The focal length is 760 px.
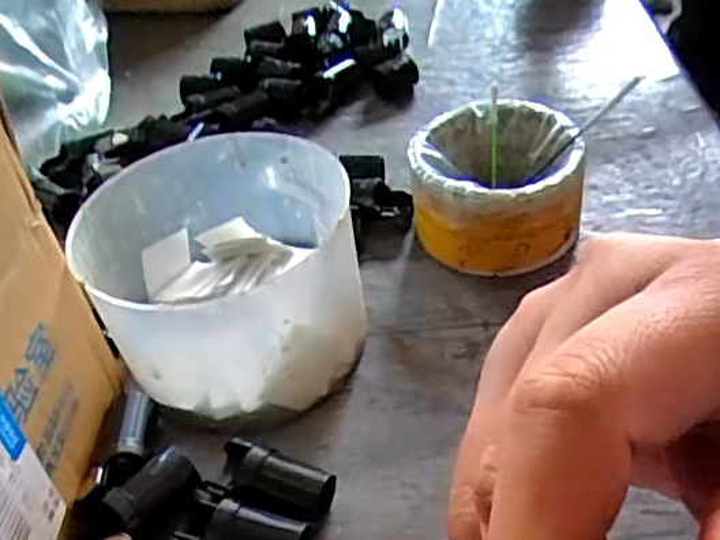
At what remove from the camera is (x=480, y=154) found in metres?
0.398

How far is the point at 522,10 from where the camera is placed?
58.1cm

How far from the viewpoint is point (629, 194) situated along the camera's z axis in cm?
41.1

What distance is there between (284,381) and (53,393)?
86 mm

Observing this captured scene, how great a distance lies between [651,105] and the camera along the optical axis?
465 mm

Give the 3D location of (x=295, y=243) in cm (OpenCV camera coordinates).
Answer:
(-3.3, -1.4, 38.8)

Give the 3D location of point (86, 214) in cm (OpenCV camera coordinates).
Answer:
(-11.6, -2.4, 32.6)

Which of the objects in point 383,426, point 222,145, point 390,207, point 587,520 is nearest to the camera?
point 587,520

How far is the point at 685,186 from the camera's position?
404mm

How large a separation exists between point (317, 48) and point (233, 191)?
8.87 inches

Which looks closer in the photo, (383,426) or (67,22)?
(383,426)

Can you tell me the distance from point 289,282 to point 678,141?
276mm

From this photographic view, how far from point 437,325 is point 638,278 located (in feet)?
0.723

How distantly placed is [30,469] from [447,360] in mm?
173

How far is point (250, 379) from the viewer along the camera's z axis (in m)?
0.304

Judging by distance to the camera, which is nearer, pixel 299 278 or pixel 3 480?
pixel 3 480

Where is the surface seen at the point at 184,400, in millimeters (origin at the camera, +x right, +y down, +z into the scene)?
(-72, 53, 312)

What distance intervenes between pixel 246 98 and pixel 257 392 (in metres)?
0.250

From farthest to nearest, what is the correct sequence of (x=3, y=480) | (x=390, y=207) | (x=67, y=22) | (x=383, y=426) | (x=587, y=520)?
1. (x=67, y=22)
2. (x=390, y=207)
3. (x=383, y=426)
4. (x=3, y=480)
5. (x=587, y=520)

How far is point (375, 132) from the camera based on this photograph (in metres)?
0.492

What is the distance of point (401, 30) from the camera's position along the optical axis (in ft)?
1.827

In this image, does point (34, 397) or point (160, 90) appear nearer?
point (34, 397)

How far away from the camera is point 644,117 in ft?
1.505
